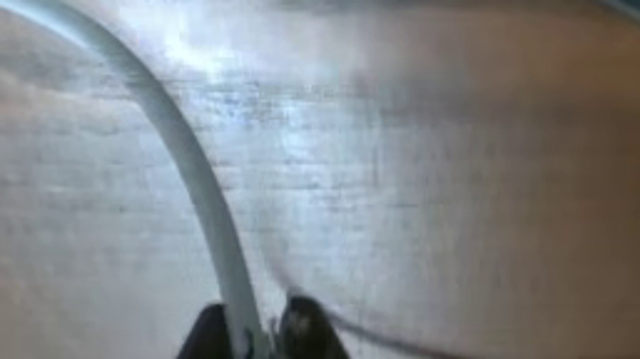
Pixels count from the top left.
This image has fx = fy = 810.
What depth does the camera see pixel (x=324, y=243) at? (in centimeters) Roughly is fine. roughly 15 centimeters
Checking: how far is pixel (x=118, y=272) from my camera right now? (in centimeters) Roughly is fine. roughly 16 centimeters
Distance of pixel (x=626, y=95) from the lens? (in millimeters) roughly 127 millimeters
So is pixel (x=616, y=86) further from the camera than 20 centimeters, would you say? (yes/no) no
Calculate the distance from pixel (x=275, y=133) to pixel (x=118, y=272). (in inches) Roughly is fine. roughly 2 inches
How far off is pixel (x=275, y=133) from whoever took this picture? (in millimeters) roughly 132 millimeters
